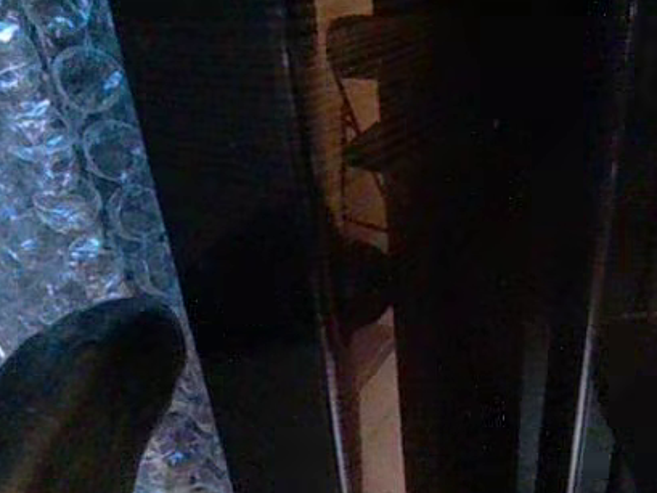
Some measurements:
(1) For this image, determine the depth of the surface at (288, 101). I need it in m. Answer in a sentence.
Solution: It's about 0.075m away.
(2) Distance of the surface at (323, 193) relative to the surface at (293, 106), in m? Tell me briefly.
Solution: Close to 0.012m.
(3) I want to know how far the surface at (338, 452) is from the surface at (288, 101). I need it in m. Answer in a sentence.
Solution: I get 0.054m.
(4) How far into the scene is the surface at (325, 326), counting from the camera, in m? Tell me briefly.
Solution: Close to 0.089m.
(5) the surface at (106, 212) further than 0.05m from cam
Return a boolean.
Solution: True
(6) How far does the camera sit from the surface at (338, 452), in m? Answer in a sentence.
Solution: It's about 0.099m away.
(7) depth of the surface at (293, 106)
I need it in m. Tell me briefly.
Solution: Roughly 0.075m.
